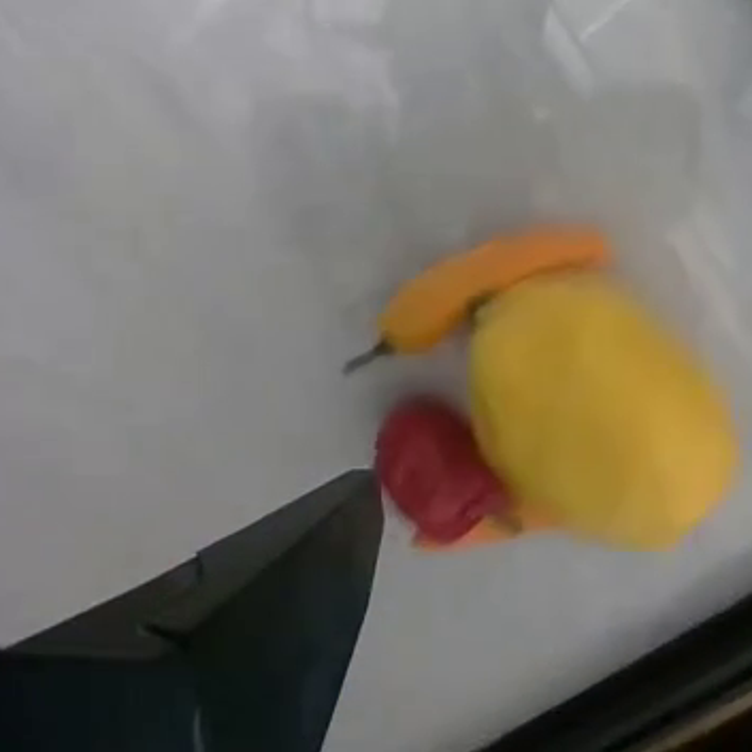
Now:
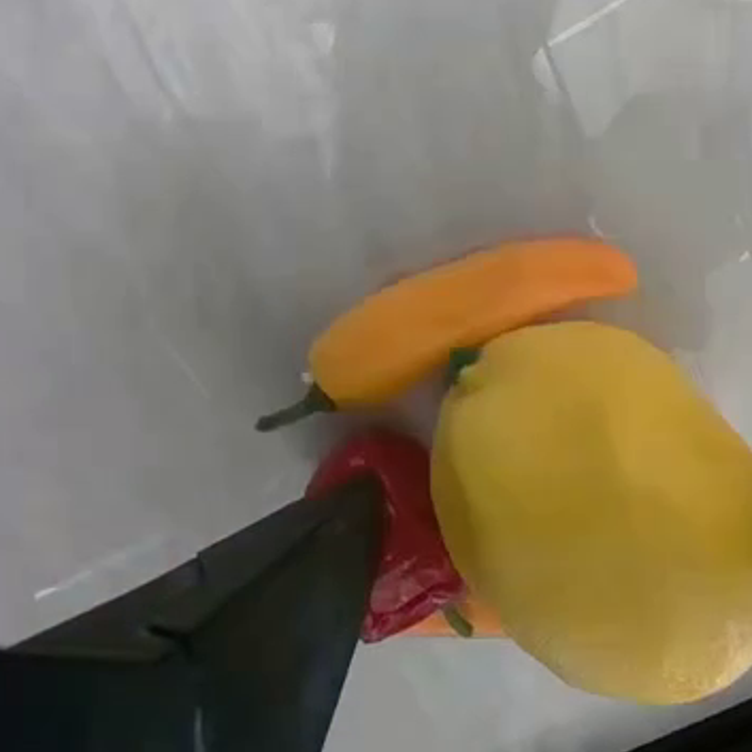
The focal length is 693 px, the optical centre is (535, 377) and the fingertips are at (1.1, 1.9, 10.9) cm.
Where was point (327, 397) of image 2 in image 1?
[390, 345]
